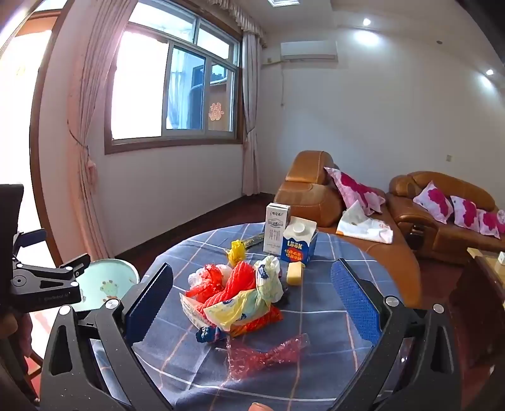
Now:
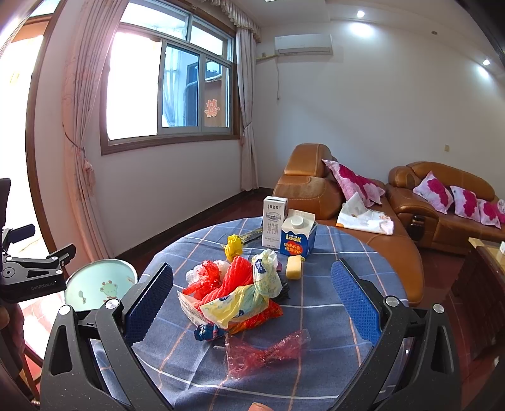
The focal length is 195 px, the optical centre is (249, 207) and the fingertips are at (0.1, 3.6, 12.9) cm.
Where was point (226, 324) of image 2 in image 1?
[229, 327]
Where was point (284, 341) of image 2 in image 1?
[284, 344]
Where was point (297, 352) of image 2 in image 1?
[296, 356]
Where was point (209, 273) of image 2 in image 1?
[212, 277]
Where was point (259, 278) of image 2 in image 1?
[262, 283]
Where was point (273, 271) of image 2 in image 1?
[275, 277]
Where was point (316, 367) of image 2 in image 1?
[314, 370]
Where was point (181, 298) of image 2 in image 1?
[183, 300]
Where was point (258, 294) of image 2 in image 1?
[260, 298]
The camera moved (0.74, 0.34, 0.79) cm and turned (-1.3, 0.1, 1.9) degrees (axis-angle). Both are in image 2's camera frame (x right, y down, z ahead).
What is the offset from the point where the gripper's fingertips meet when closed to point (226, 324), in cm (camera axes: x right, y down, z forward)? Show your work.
Same point in image 1: (229, 327)
Lens distortion: too large to triangulate
Depth by eye ≈ 20.3 cm
Right of the camera ≈ -2.8 cm
Down from the camera ≈ 14.1 cm
From the fingertips = (right, down, depth) − fingertips = (-2.8, 14.1, 20.3) − (0.1, 3.6, 12.9) = (-2.9, 10.5, 7.4) cm
Between the fingers? no
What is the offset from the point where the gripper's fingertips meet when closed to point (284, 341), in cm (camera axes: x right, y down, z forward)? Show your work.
Same point in image 1: (284, 344)
Lens distortion: too large to triangulate
Depth by eye ≈ 20.5 cm
Right of the camera ≈ 4.5 cm
Down from the camera ≈ 17.1 cm
From the fingertips = (right, down, depth) − fingertips = (4.5, 17.1, 20.5) − (0.1, 3.6, 12.9) = (4.4, 13.5, 7.6) cm
Between the fingers? no
